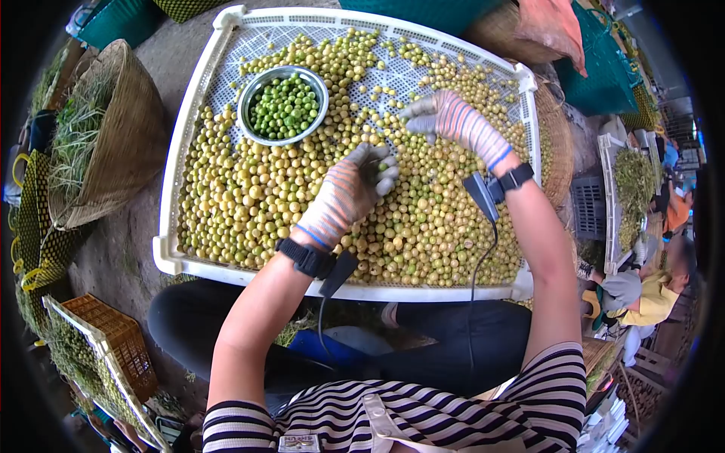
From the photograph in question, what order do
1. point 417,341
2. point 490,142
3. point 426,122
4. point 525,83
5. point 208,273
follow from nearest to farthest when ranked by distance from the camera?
1. point 490,142
2. point 426,122
3. point 208,273
4. point 525,83
5. point 417,341

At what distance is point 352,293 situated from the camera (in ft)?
1.25

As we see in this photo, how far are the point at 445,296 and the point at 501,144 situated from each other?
0.928 ft

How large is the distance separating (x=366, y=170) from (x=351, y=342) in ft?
1.35

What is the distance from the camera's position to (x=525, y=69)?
1.290 ft

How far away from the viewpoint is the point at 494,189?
26.4 cm

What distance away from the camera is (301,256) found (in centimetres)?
26.7

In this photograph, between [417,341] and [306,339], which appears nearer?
[306,339]

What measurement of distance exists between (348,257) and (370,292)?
0.10 meters

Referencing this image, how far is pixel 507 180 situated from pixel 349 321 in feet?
1.95

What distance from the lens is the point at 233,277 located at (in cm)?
34.8

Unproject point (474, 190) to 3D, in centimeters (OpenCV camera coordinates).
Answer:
(15.5, -4.2, 28.3)

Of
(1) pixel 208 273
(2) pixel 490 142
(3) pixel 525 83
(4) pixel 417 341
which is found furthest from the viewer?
(4) pixel 417 341

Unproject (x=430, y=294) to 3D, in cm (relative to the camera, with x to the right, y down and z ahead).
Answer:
(13.1, 13.2, 39.9)

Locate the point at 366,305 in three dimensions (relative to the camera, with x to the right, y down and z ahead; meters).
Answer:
(0.024, 0.264, 0.705)

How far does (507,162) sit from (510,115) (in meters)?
0.35

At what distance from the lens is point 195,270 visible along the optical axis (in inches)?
13.19

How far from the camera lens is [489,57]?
40.7cm

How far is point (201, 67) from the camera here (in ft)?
1.05

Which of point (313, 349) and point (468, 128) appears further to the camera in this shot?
point (313, 349)

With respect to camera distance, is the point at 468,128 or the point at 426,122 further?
the point at 426,122

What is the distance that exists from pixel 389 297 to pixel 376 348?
0.23m

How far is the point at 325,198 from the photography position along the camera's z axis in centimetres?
28.5
